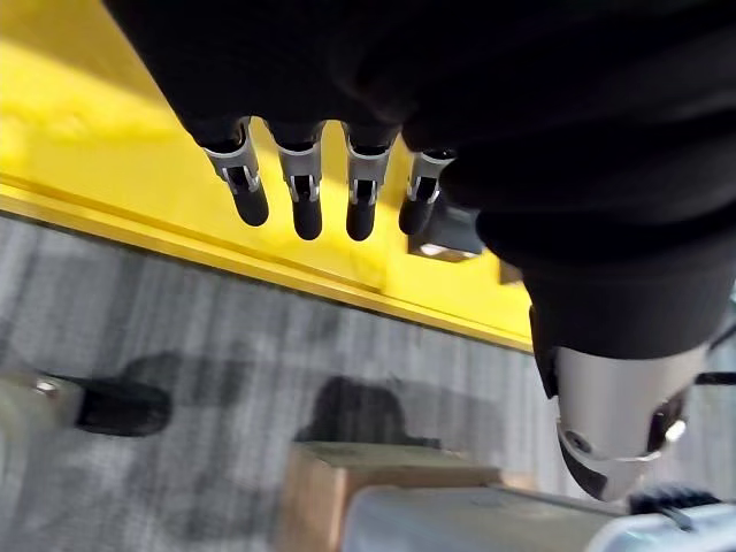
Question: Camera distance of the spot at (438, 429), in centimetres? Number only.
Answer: 73

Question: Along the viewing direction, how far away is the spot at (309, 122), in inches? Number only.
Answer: 3

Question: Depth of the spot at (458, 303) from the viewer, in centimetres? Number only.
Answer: 53

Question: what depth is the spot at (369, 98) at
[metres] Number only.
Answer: 0.06

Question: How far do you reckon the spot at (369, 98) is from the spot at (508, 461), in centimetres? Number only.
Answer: 92

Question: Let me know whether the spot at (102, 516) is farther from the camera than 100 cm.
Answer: no

